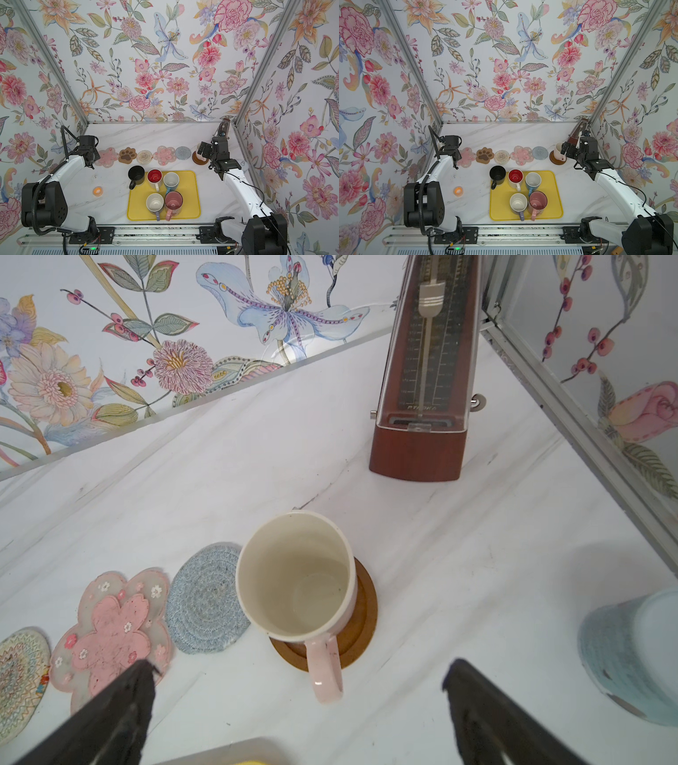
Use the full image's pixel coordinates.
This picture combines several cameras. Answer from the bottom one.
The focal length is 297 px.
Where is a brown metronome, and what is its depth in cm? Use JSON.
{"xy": [425, 392], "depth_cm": 25.2}
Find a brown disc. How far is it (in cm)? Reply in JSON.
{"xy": [363, 619], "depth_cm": 26.6}
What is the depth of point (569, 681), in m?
0.221
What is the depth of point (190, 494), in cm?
38.9
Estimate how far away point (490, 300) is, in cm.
42.7
